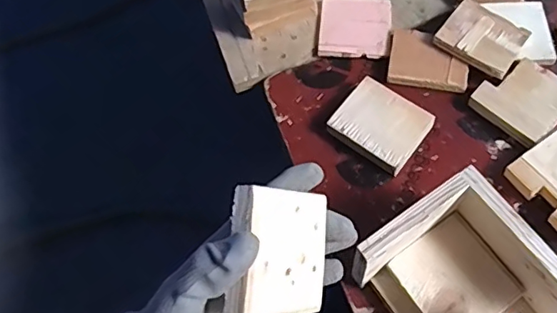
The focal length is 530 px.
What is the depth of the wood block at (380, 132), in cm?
57.8
